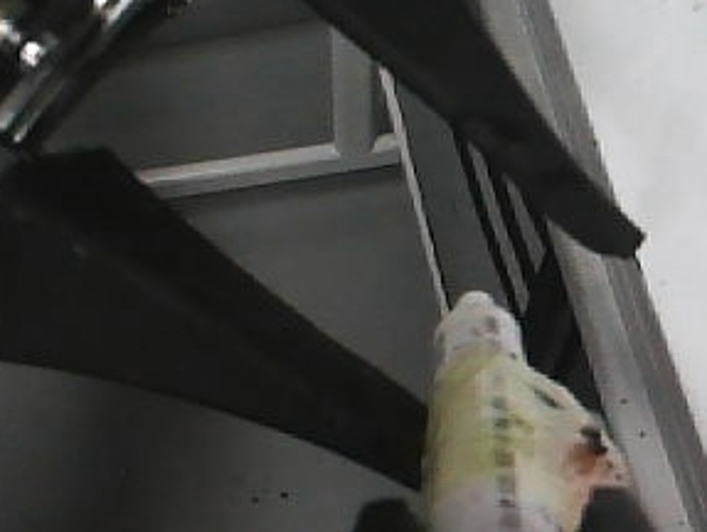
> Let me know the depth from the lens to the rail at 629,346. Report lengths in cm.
around 26.6 cm
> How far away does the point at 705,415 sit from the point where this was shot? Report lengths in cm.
around 24.8 cm
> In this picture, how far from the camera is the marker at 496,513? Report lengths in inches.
around 4.6 in
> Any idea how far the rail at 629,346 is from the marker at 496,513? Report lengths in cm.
around 15.7 cm
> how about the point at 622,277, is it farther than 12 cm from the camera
yes
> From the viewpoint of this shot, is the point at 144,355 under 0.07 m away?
no
